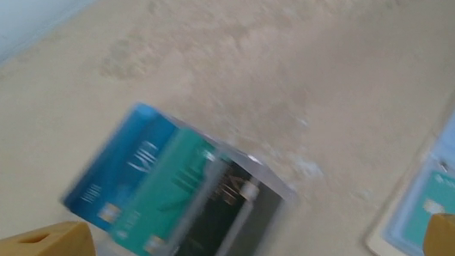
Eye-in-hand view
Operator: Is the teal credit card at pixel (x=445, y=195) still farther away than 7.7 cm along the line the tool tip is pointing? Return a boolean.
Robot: True
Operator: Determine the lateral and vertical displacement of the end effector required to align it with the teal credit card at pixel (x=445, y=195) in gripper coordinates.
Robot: Right: 13.0 cm / down: 8.0 cm
